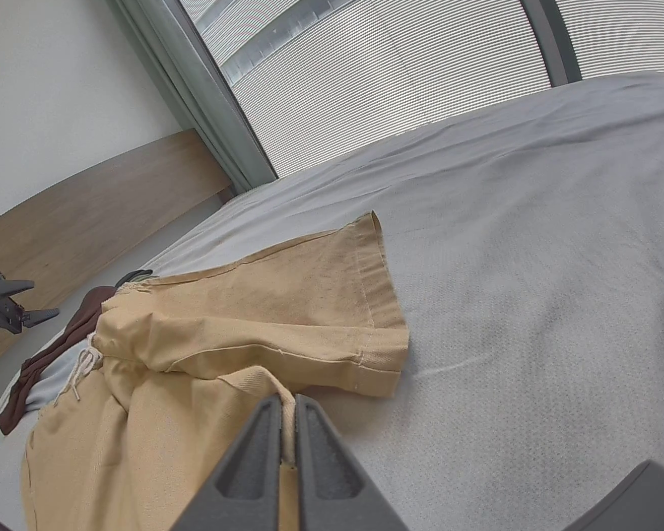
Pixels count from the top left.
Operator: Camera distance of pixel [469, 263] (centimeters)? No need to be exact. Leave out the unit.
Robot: 18
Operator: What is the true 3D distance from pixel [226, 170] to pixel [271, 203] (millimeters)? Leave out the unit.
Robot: 783
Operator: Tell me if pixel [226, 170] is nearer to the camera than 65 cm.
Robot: no
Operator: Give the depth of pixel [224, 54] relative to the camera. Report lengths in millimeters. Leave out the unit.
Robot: 1023
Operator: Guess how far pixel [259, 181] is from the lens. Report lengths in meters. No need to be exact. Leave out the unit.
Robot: 1.30
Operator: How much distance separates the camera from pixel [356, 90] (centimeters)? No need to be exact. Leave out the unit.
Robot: 99
